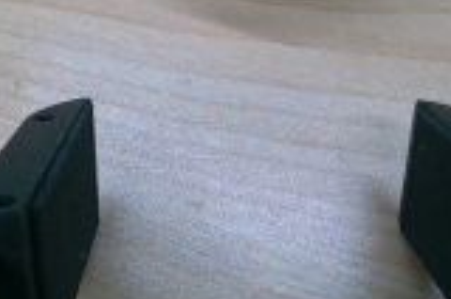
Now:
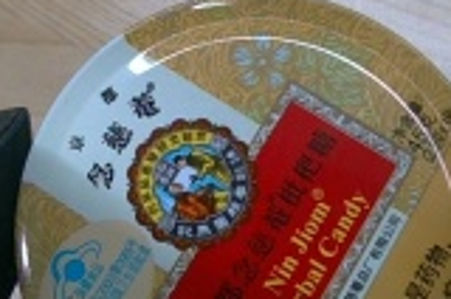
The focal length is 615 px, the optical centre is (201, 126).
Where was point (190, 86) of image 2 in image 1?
out of view
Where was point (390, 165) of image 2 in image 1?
out of view
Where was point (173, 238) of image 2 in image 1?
moved
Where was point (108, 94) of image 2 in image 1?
out of view
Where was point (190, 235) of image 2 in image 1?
moved
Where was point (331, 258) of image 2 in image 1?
moved
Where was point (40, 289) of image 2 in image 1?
moved
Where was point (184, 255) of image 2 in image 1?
moved
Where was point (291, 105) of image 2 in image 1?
out of view
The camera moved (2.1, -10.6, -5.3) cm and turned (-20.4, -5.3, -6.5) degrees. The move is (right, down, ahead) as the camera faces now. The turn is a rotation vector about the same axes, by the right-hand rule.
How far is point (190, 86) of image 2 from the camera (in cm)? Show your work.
Match in image 1: out of view, so can't triangulate
Estimated depth ~ 7.7 cm
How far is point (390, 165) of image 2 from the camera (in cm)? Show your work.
Match in image 1: out of view, so can't triangulate
Estimated depth ~ 7.6 cm
